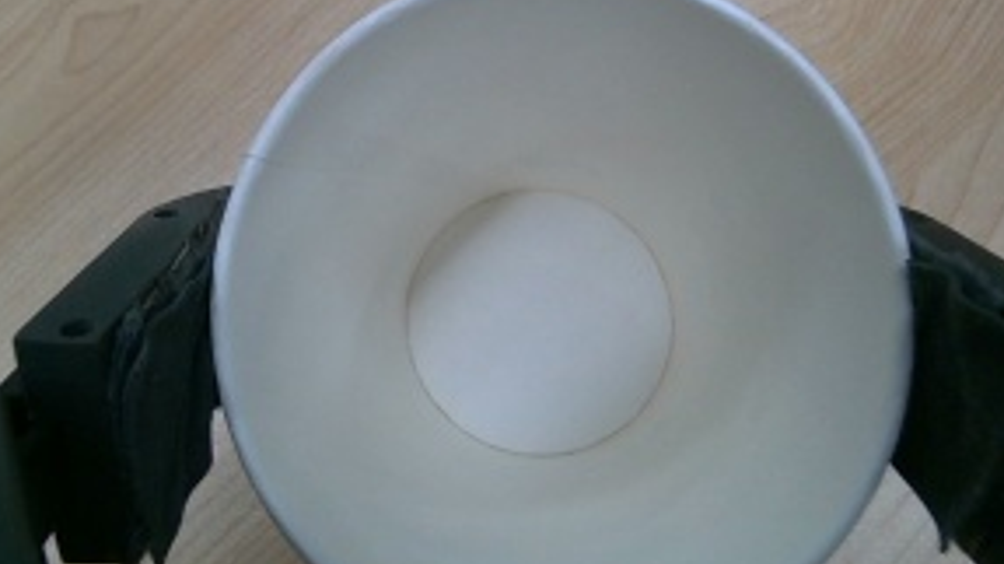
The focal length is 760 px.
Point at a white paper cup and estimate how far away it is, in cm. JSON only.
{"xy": [564, 317], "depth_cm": 12.8}
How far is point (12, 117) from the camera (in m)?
0.166
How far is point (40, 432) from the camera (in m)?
0.068
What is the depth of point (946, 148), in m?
0.173
